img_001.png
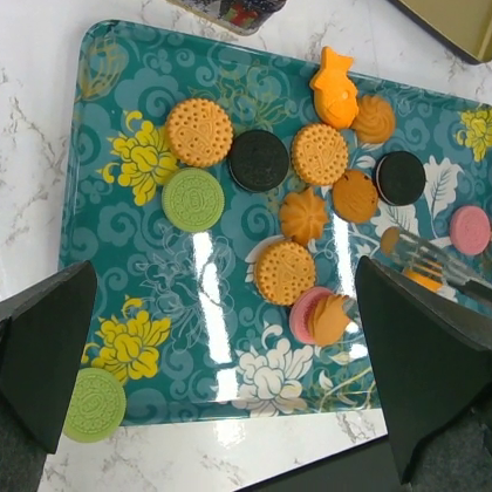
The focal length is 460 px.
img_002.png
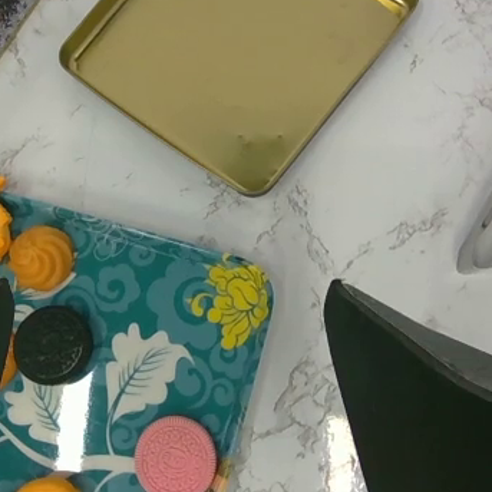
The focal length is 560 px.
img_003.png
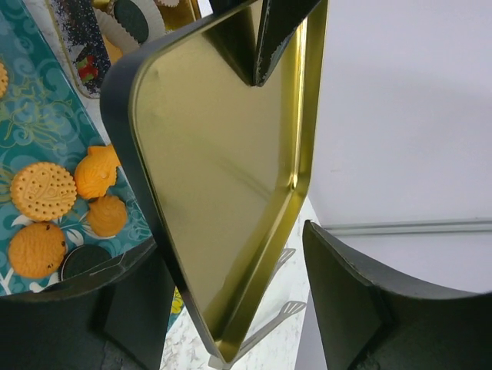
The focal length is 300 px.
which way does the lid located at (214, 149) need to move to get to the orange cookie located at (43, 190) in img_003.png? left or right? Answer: Left
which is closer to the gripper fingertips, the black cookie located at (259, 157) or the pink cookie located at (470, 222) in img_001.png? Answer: The black cookie
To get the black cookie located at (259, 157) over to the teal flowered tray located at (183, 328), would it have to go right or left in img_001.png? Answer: Left
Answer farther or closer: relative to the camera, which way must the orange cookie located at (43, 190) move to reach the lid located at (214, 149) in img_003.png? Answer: Closer
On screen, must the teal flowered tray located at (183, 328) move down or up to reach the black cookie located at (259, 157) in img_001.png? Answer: Up
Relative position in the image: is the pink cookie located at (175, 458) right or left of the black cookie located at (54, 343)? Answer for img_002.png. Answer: Right
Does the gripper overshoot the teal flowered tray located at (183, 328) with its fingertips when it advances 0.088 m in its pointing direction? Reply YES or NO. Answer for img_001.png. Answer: YES
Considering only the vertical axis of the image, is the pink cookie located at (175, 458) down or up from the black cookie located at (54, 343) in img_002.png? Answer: Down
